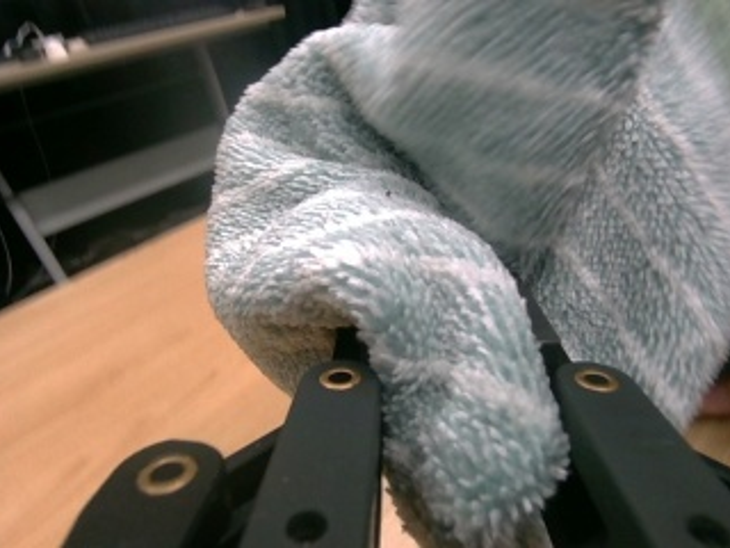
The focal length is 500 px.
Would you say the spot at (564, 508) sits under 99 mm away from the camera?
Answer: yes
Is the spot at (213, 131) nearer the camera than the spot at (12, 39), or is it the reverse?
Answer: the spot at (12, 39)
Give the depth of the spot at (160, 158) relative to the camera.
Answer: 1768 mm
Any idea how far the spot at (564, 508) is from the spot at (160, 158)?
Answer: 1907 mm
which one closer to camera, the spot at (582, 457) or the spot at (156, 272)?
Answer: the spot at (582, 457)
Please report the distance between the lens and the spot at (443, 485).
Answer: 66 mm
